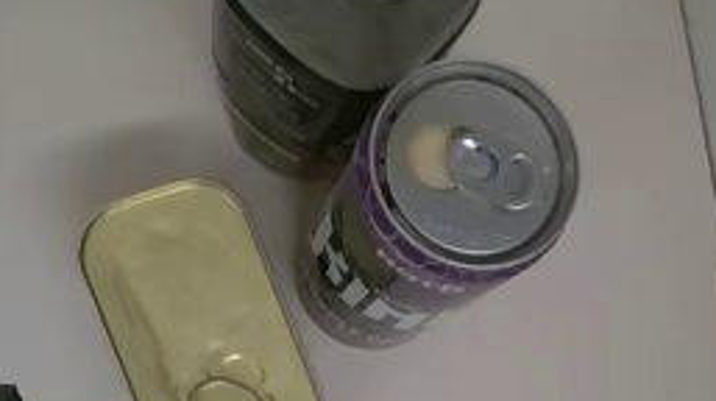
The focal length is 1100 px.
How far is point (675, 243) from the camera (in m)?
0.45
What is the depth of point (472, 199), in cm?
27.2
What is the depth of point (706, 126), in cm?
46.3
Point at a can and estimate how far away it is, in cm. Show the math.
Location: (452, 193)
Edges: (351, 164), (532, 262)
Span in pixels = √((532 - 351)² + (262 - 164)²) = 206 px
Actual span ≈ 5.1 cm
Depth = focal length × actual span / span in pixels = 1100 × 5.1 / 206 = 27.2 cm
